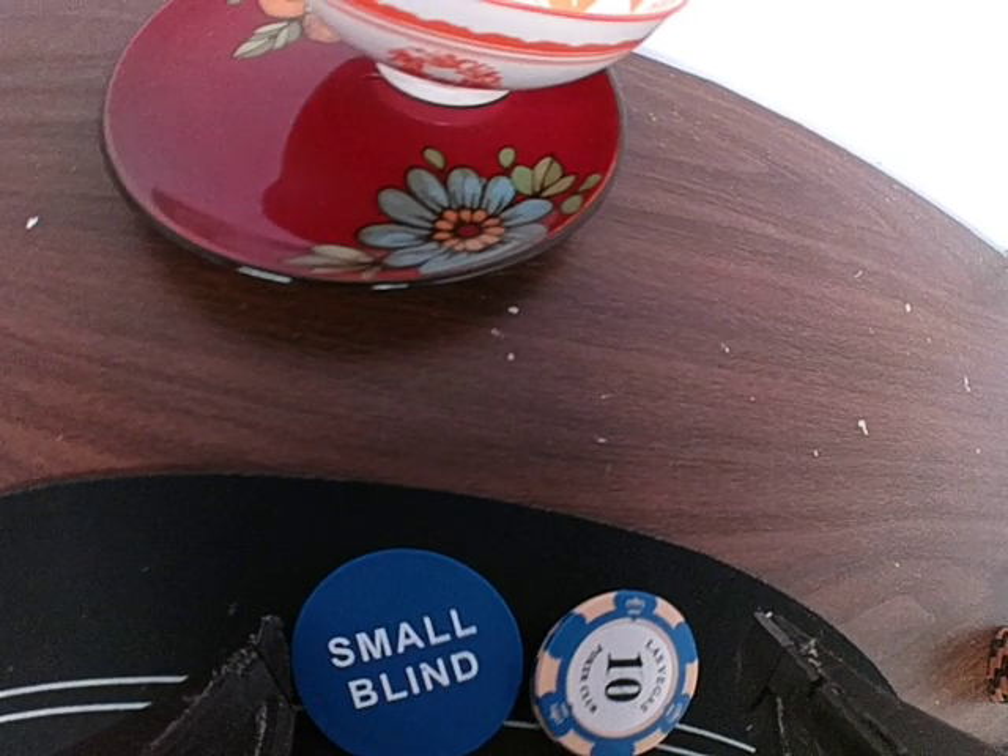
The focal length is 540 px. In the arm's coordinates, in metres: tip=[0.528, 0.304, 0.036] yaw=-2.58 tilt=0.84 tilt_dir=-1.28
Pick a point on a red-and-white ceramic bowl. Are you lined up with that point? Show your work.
Red-and-white ceramic bowl: at (498, 46)
Spot straight below the gripper: (503, 652)
Error right in the picture ~ -0.015 m
Error up in the picture ~ 0.116 m
Picture right, in the arm's axes = (cos(yaw), sin(yaw)) = (cos(-2.58), sin(-2.58)) = (-0.846, -0.533)
Picture up, in the arm's axes = (-sin(yaw), cos(yaw)) = (0.533, -0.846)
Move = error right * picture right + error up * picture up = -0.015 * (-0.846, -0.533) + 0.116 * (0.533, -0.846) = (0.075, -0.090) m
Goal = tip + move = (0.528, 0.304) + (0.075, -0.090) = (0.603, 0.214) m
Distance to move = sqrt(0.075**2 + (-0.090)**2) = 0.117 m
Lined up (within 0.02 m)? 0.117 >= 0.02, so no
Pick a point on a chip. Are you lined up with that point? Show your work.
Chip: at (618, 668)
Spot straight below the gripper: (503, 652)
Error right in the picture ~ 0.024 m
Error up in the picture ~ -0.005 m
Picture right, in the arm's axes = (cos(yaw), sin(yaw)) = (cos(-2.58), sin(-2.58)) = (-0.846, -0.533)
Picture up, in the arm's axes = (-sin(yaw), cos(yaw)) = (0.533, -0.846)
Move = error right * picture right + error up * picture up = 0.024 * (-0.846, -0.533) + (-0.005) * (0.533, -0.846) = (-0.023, -0.009) m
Goal = tip + move = (0.528, 0.304) + (-0.023, -0.009) = (0.505, 0.295) m
Distance to move = sqrt((-0.023)**2 + (-0.009)**2) = 0.025 m
Lined up (within 0.02 m)? 0.025 >= 0.02, so no
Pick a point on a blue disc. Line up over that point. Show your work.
Blue disc: at (407, 644)
Spot straight below the gripper: (503, 652)
Error right in the picture ~ -0.021 m
Error up in the picture ~ 0.003 m
Picture right, in the arm's axes = (cos(yaw), sin(yaw)) = (cos(-2.58), sin(-2.58)) = (-0.846, -0.533)
Picture up, in the arm's axes = (-sin(yaw), cos(yaw)) = (0.533, -0.846)
Move = error right * picture right + error up * picture up = -0.021 * (-0.846, -0.533) + 0.003 * (0.533, -0.846) = (0.019, 0.009) m
Goal = tip + move = (0.528, 0.304) + (0.019, 0.009) = (0.547, 0.313) m
Distance to move = sqrt(0.019**2 + 0.009**2) = 0.021 m
Already lined up (within 0.02 m)? 0.021 >= 0.02, so no
